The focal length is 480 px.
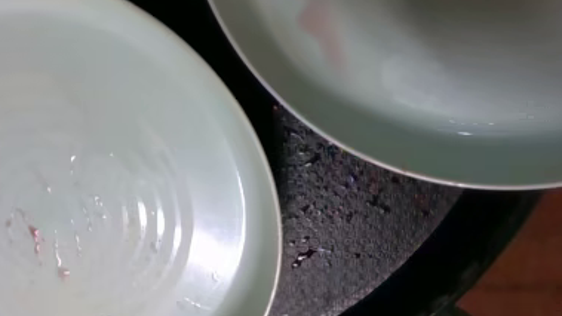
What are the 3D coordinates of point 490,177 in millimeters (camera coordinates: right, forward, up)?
(65, 151, -6)

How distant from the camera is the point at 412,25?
0.165m

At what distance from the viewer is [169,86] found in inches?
6.64

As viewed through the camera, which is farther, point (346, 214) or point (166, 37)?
point (346, 214)

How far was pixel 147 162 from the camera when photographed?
0.179 metres

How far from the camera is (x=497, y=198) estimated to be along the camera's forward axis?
0.576 feet

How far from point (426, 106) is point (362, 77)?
2.4 cm

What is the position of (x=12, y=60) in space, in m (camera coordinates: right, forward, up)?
(-0.096, 0.170, 0.035)

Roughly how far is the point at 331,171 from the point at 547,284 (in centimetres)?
10.4

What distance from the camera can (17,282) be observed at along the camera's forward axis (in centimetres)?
19.6

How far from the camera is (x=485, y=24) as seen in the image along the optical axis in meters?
0.163

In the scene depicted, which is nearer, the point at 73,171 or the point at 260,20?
the point at 260,20

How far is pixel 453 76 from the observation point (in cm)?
16.7

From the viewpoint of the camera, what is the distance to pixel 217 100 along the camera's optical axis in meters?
0.163

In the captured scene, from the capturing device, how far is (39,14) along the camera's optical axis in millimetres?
163

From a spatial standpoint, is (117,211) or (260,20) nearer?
(260,20)

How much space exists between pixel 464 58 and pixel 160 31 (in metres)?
0.102

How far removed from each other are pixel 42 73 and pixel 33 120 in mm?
19

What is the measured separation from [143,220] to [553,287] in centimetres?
17.0

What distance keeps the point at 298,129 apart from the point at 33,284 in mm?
128

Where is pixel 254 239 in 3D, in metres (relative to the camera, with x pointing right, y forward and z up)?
(-0.010, 0.180, -0.031)
